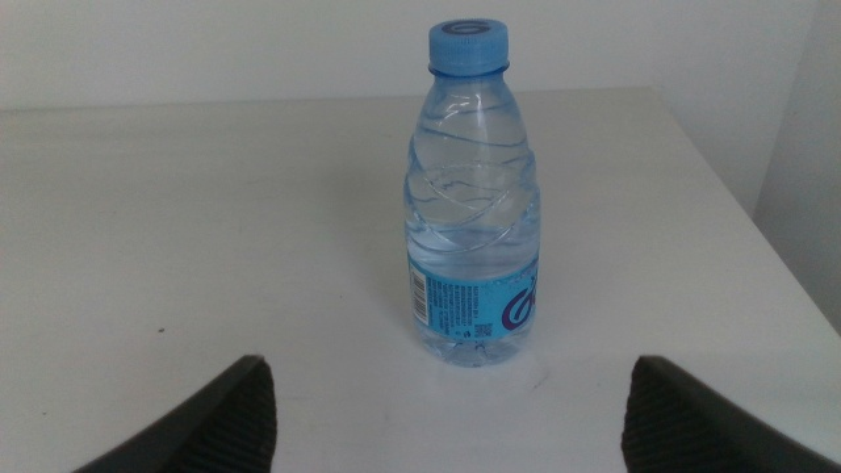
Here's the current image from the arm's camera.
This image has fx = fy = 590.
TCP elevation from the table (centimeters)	13.8
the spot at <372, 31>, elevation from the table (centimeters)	6.5
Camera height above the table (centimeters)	23.2
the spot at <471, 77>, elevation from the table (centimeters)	15.0
